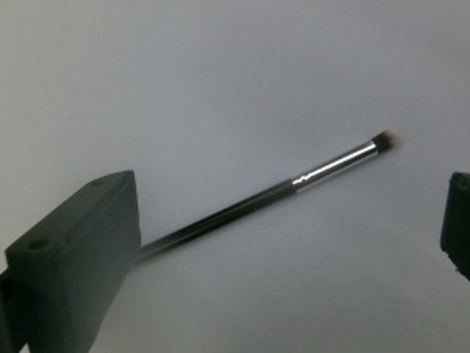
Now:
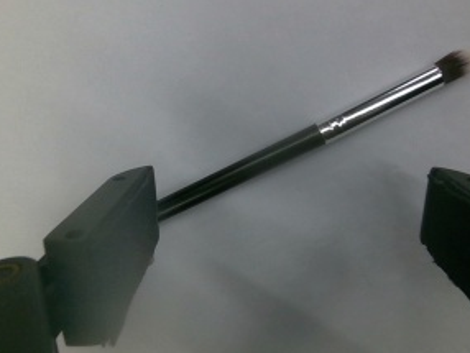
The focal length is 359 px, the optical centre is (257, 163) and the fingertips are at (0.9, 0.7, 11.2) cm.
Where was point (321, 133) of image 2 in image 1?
[292, 185]
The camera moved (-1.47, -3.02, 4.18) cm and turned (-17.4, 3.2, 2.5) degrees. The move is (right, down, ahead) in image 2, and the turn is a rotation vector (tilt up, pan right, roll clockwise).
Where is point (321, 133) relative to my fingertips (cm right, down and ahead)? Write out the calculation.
Same point in image 1: (292, 185)
Lens distortion: small
Without the rotation = (292, 185) rotated by (17.4, -3.2, -2.5) degrees = (271, 73)
Parallax in y = 73 − 133 = -60 px
Pixels from centre = 73 − 163 = -90 px
Depth = (focal length × move down − pixels from centre × move ahead) ÷ parallax = (359 × (-3.02) − (-90) × 4.18) ÷ (-60) = (-1084.18 − (-376.2)) ÷ (-60) = -707.98 ÷ (-60) = 11.8 cm
Right of the camera = (x − centre x) × depth ÷ focal length = (321 − 257) × 11.8 ÷ 359 = 2.1 cm
Down from the camera = (y − centre y) × depth ÷ focal length = (133 − 163) × 11.8 ÷ 359 = -1.0 cm
From the fingertips = (right, down, depth) − fingertips = (2.1, -1.0, 11.8) − (0.9, 0.7, 11.2) = (1.2, -1.7, 0.6) cm
Would the fingertips close on that exact spot? maybe
